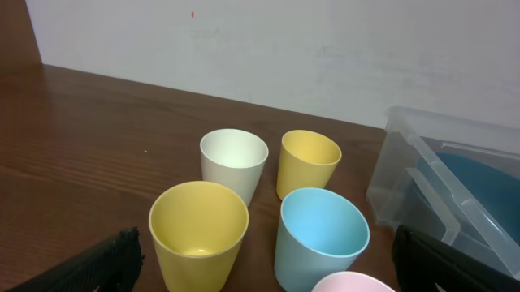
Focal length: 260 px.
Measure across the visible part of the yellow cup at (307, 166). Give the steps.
Physical span ≈ 6.4 cm
Endpoints: (280, 163), (334, 169)
Span in the image = √((334 - 280)² + (169 - 163)²) = 54 px
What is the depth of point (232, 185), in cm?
28.5
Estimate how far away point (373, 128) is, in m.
0.604
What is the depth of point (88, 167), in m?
0.348
